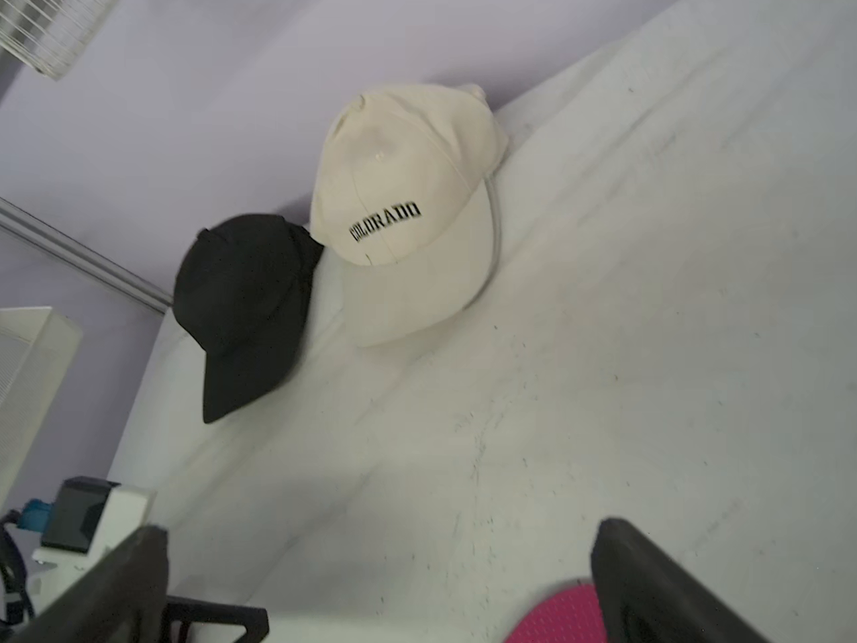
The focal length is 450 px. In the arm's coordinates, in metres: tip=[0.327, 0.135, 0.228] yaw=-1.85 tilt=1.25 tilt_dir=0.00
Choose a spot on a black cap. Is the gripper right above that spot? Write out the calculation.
Black cap: pixel (243, 286)
Going straight down, the gripper lands at: (653, 631)
Offset right in the image ≈ -0.301 m
Offset up in the image ≈ 0.304 m
Image right, in the arm's axes = (cos(yaw), sin(yaw)) = (cos(-1.85), sin(-1.85)) = (-0.276, -0.961)
Image up, in the arm's axes = (-sin(yaw), cos(yaw)) = (0.961, -0.276)
Move = offset right × image right + offset up × image up = -0.301 × (-0.276, -0.961) + 0.304 × (0.961, -0.276) = (0.375, 0.205) m
New position = tip + move = (0.327, 0.135) + (0.375, 0.205) = (0.702, 0.340) m
Distance to move = √(0.375² + 0.205²) = 0.427 m
Lined up (within 0.02 m)? 0.427 ≥ 0.02, so no
